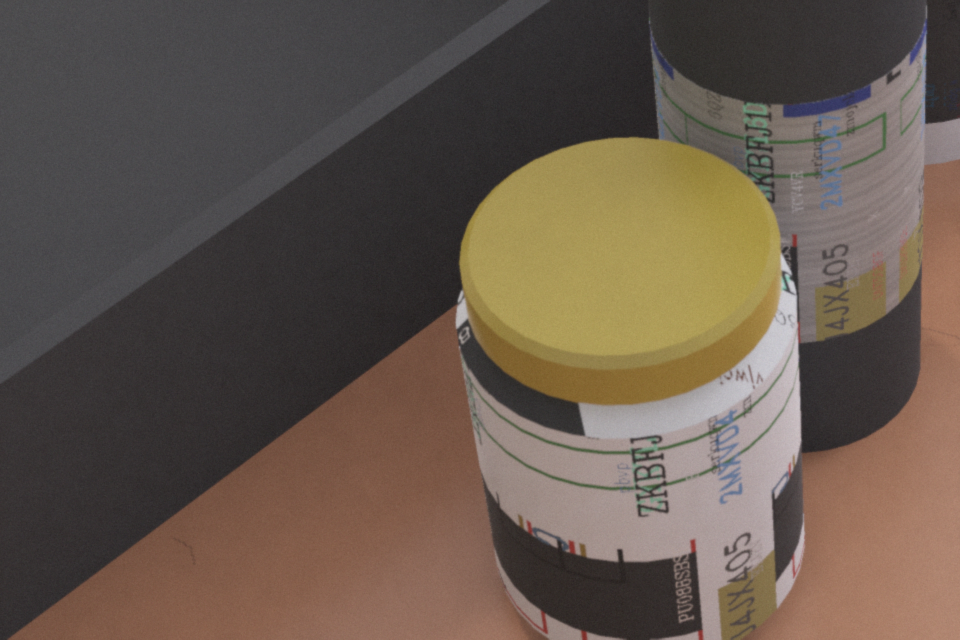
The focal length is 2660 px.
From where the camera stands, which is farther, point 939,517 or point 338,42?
point 338,42

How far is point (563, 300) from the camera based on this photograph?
0.54 metres

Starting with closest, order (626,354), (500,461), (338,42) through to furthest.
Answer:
(626,354)
(500,461)
(338,42)

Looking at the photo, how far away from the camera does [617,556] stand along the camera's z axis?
0.57 meters

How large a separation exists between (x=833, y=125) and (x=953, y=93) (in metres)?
0.13

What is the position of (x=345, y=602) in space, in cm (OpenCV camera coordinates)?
(-3.2, 6.7, 62.8)

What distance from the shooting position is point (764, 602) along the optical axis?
59.9 cm

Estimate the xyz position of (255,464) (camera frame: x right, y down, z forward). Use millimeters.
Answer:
(-56, 36, 660)

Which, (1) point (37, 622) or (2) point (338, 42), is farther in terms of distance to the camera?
(2) point (338, 42)

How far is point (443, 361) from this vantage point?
67.6cm

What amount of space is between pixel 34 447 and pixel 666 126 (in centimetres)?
16.0

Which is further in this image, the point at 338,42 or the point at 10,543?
the point at 338,42

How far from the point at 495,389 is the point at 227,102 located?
223 mm

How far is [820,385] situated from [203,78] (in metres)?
0.22

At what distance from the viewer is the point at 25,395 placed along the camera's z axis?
0.59 meters

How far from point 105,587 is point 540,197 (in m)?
0.16

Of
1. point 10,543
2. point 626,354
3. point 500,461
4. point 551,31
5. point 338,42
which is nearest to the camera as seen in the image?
point 626,354

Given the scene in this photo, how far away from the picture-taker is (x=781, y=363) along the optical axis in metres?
0.55

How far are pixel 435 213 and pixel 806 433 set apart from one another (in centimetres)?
10.7

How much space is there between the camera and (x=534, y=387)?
1.779ft

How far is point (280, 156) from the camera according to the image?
0.73 m

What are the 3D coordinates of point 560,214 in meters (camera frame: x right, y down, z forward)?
(0.017, -0.022, 0.558)

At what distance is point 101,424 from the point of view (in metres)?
0.61
